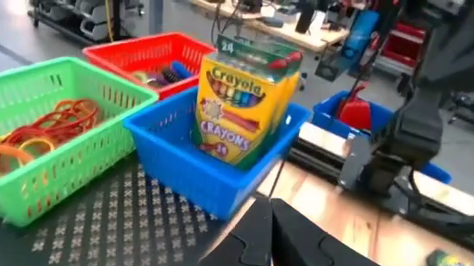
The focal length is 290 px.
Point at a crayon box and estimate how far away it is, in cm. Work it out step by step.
Position in the image: (243, 99)
Edges: (222, 160), (256, 45)
Apparent size = sqrt((256 - 222)^2 + (160 - 45)^2) = 120 px
Physical size ≈ 11.3 cm
Depth = focal length * physical size / apparent size = 290 * 11.3 / 120 = 27.3 cm
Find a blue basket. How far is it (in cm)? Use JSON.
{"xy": [217, 186], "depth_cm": 21.0}
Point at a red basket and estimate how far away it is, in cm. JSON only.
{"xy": [145, 54], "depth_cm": 37.1}
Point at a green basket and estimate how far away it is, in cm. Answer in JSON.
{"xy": [3, 99], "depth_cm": 24.5}
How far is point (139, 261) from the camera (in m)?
0.20
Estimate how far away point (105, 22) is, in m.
2.50
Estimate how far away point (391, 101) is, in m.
3.10
